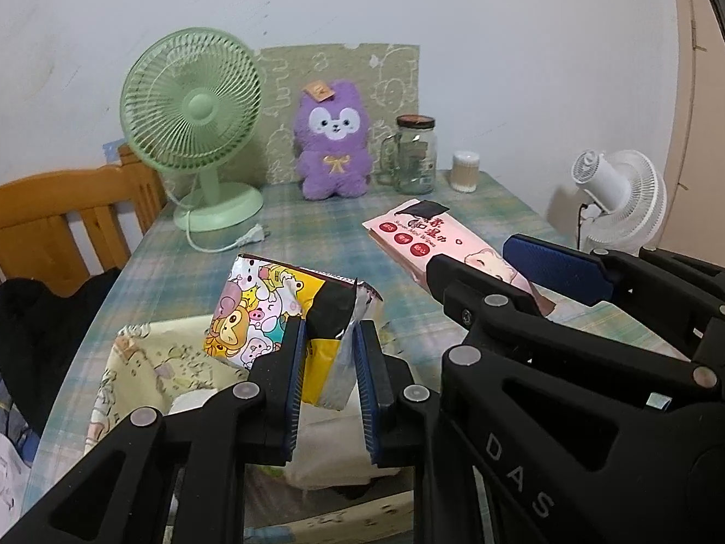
If the robot pushed the green desk fan sideways toward the purple plush toy, would it push to the right or left, as seen by the camera? -> Right
If a robot asked for the item further right, in the camera's view, chose wrongly, which did it take, the green desk fan or the purple plush toy? -> The green desk fan
